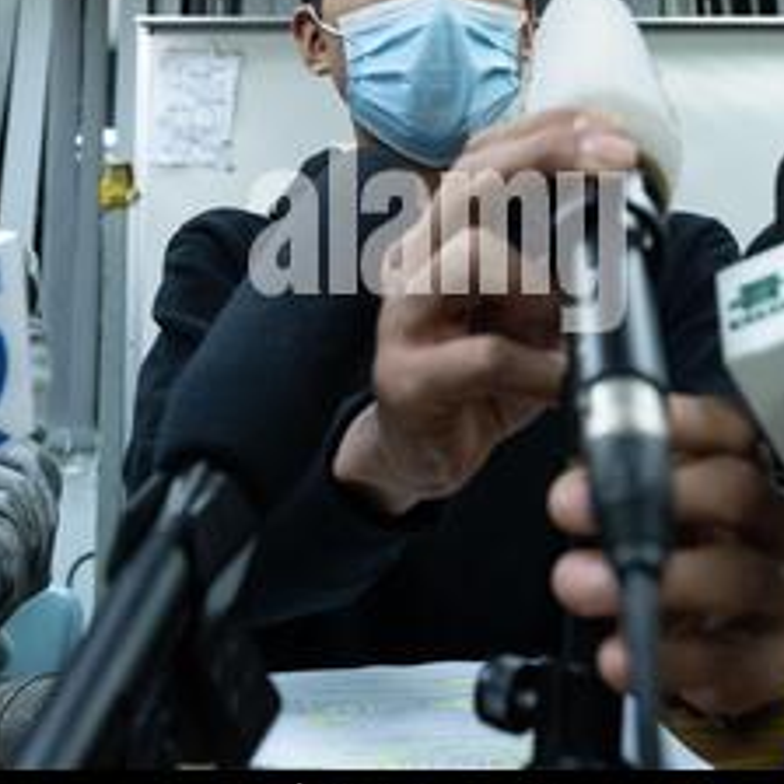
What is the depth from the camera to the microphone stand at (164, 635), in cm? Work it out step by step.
Edges: (207, 463), (69, 769)
Physical size across the view: about 7.3 cm
Apparent size = sqrt((207 - 69)^2 + (769 - 463)^2) = 336 px
Focal length: about 1140 px
Distance = focal length * physical size / apparent size = 1140 * 7.3 / 336 = 24.8 cm
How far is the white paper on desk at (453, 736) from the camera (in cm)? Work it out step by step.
Edges: (251, 762), (706, 762)
Physical size across the view: about 19.6 cm
Apparent size = 706 - 251 = 455 px
Distance = focal length * physical size / apparent size = 1140 * 19.6 / 455 = 49.1 cm
